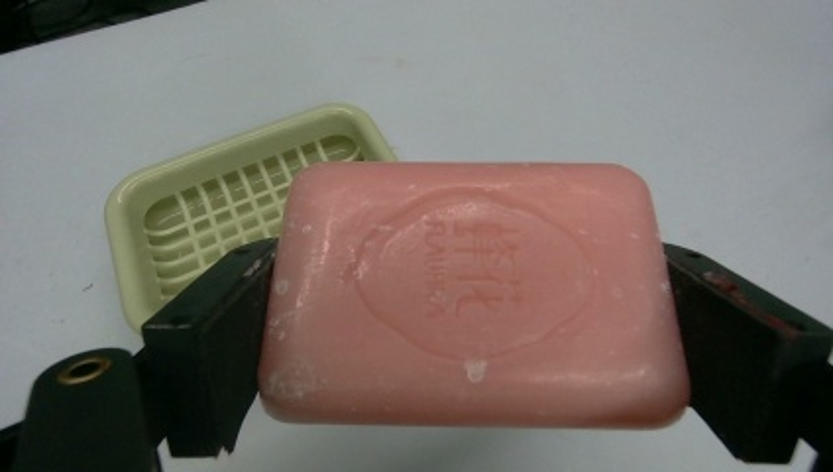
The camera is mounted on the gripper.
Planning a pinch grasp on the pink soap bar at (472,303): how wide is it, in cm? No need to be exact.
~4 centimeters
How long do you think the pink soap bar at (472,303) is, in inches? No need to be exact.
~3 inches
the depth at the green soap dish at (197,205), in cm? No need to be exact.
~20 centimeters
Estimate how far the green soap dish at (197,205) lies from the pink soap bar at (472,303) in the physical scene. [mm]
~169 millimeters
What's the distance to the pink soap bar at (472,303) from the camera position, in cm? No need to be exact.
~7 centimeters
